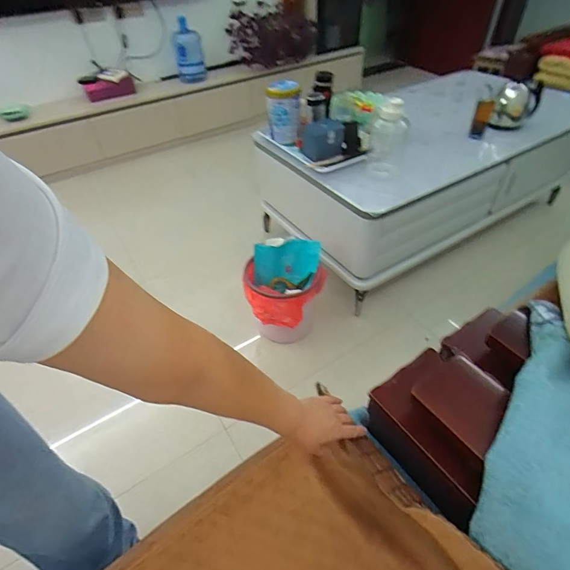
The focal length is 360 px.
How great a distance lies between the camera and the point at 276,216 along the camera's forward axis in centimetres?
189.0

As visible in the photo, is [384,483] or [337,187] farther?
[337,187]

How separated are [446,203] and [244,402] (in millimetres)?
1237

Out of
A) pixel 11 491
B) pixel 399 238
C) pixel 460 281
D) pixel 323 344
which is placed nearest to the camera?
pixel 11 491

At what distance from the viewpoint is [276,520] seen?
591 mm

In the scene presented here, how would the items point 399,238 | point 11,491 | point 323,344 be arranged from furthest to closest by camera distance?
point 323,344
point 399,238
point 11,491

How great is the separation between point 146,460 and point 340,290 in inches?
38.25

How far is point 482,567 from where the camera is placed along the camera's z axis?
1.499ft

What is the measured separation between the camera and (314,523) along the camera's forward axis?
586mm

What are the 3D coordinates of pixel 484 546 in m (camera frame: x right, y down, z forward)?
(0.261, 0.344, 0.473)

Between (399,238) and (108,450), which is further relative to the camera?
(399,238)

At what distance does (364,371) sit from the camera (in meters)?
1.422

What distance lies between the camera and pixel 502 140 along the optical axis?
65.09 inches

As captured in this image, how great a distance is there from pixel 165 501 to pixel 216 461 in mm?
172

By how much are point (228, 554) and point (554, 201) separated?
2580mm

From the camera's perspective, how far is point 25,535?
0.537 m

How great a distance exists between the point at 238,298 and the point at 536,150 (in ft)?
4.876

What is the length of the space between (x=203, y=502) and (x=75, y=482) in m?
0.212

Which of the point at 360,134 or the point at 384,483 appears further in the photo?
the point at 360,134

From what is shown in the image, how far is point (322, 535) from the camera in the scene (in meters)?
0.576

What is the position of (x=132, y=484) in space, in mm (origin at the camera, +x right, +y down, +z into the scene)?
(-452, 592, 1066)

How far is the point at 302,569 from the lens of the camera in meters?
0.549

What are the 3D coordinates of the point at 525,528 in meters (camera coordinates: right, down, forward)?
(0.283, 0.287, 0.424)
